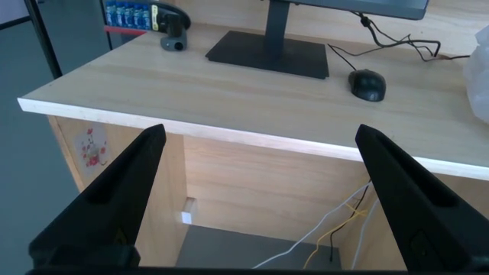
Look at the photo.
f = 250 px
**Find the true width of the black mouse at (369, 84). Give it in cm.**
~5.6 centimeters

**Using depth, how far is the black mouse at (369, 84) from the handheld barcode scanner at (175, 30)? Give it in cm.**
~35.6 centimeters

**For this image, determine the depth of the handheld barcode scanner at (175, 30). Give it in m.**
~0.465 meters

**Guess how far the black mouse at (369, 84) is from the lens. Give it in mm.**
~370 millimeters

